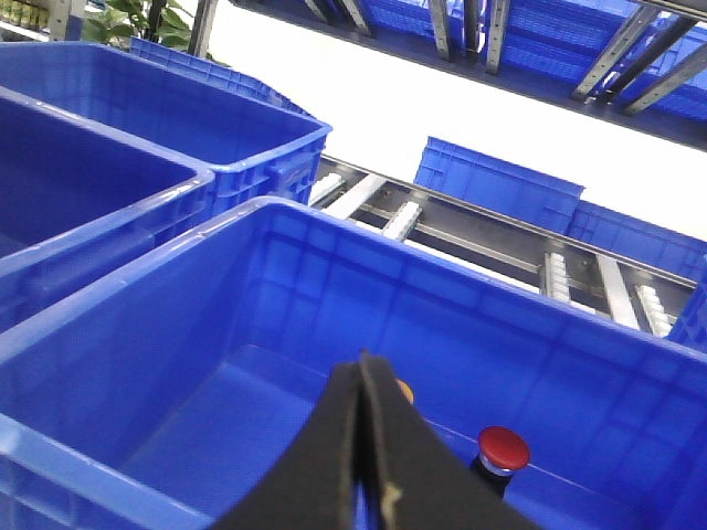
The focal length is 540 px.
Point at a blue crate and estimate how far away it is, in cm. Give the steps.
Position in the image: (541, 199)
Edge pixels: (422, 160), (574, 210)
Span in pixels = sqrt((574 - 422)^2 + (210 - 160)^2) = 160 px
True span ≈ 42.3 cm
Depth = focal length * true span / span in pixels = 540 * 42.3 / 160 = 142.8 cm
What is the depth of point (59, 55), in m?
0.796
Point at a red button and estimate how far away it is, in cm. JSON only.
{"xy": [502, 446], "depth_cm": 41.2}
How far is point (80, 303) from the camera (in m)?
0.287
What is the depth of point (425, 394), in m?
0.507
